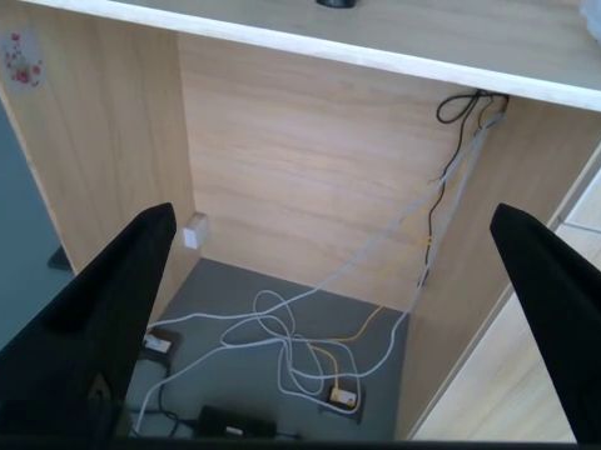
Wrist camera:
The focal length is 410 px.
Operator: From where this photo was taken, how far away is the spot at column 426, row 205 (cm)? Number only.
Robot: 101.5
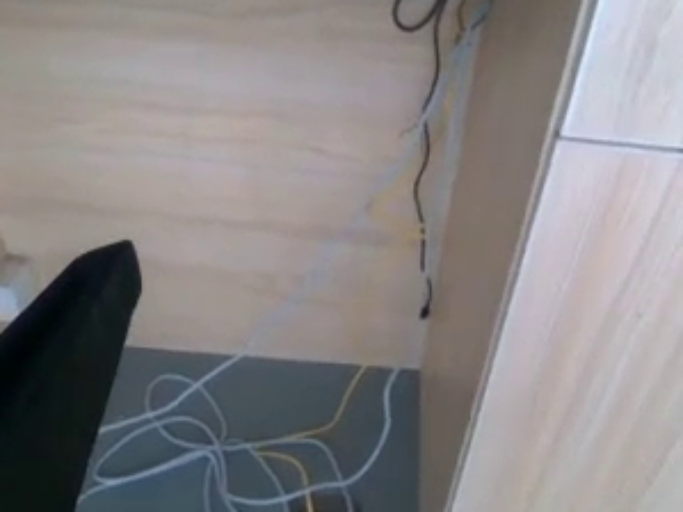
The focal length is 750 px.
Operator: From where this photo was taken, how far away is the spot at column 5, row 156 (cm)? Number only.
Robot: 113.0
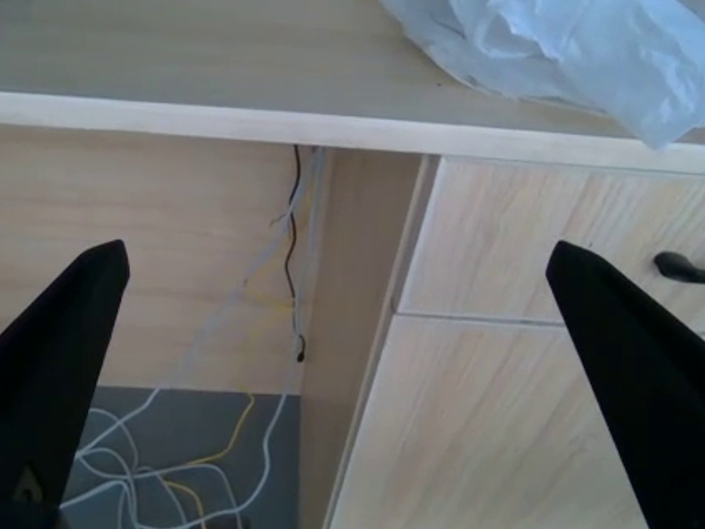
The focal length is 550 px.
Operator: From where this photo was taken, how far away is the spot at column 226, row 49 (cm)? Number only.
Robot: 33.0
